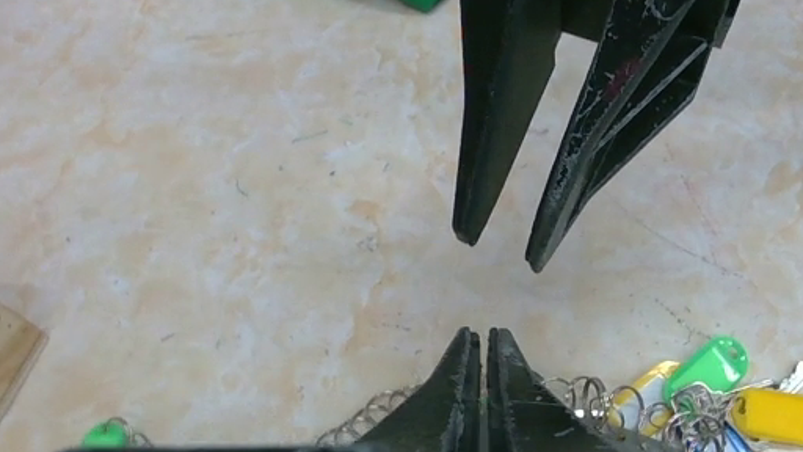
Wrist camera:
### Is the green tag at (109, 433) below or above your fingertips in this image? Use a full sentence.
The green tag at (109, 433) appears below the fingertips in the image.

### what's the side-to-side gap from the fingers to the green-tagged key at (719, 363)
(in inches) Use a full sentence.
To be in line with the green-tagged key at (719, 363), the fingertips should slide 4.2 in to the right.

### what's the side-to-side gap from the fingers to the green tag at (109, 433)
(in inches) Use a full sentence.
To be in line with the green tag at (109, 433), the fingertips should slide 7.1 in to the left.

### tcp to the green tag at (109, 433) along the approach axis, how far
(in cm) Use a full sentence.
The green tag at (109, 433) lies ahead of the gripper tips, along the gripper axis, by 4.3 cm.

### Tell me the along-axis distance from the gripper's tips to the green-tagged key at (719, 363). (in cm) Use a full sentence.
The fingertips would come level with the green-tagged key at (719, 363) after a forward move of 6.6 cm.

